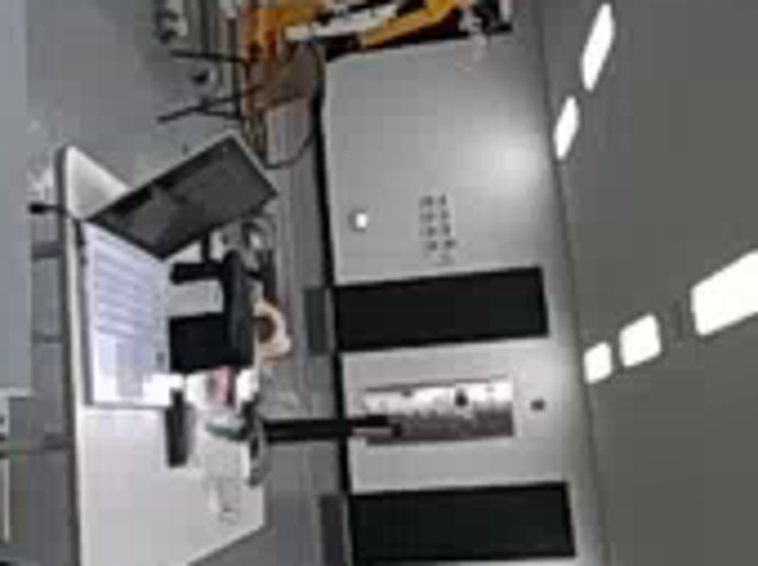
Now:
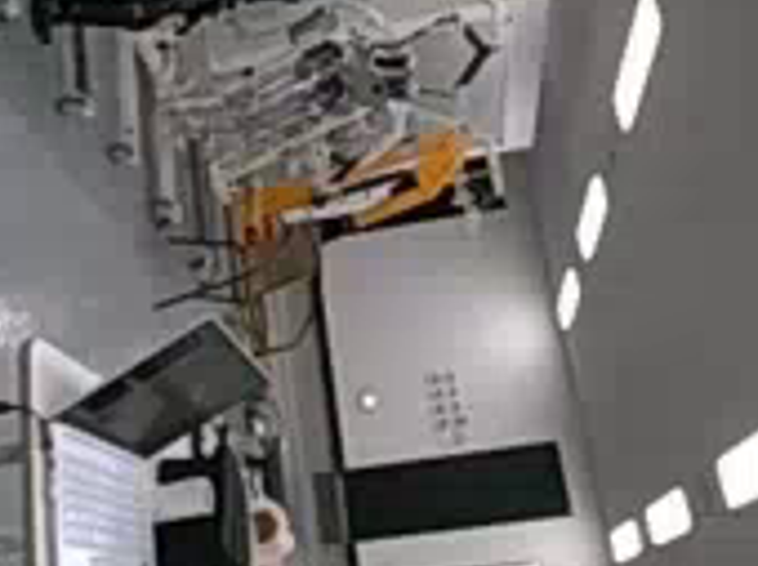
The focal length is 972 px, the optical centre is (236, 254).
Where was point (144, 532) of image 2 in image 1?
[161, 325]
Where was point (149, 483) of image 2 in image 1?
[164, 282]
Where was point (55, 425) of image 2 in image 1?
[87, 226]
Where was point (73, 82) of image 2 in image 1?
out of view
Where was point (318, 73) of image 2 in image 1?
out of view
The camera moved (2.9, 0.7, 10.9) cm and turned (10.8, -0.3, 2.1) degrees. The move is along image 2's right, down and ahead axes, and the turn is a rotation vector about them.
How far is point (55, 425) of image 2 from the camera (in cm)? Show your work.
In image 1: (87, 226)
Lens distortion: small
Without the rotation = (87, 226) rotated by (-10.8, 0.3, -2.1) degrees = (93, 416)
Shift in x = 93 - 55 = 38 px
Pixels from centre = 93 - 236 = -143 px
Depth = (focal length × move right - pixels from centre × move ahead) / shift = (972 × 2.9 - (-143) × 10.9) / 38 = (2818.8 - (-1558.7)) / 38 = 4377.5 / 38 = 115.2 cm
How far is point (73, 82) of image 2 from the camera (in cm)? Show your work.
In image 1: out of view, so can't triangulate
Estimated depth ≈ 358.9 cm
